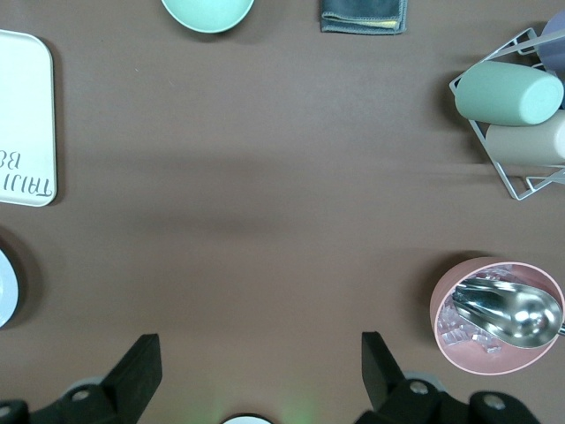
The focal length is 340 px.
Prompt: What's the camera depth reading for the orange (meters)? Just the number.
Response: No orange in this image

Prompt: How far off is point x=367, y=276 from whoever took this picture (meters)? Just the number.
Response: 0.603

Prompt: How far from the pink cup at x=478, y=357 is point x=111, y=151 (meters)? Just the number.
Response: 0.701

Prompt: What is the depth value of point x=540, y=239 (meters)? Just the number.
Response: 0.581

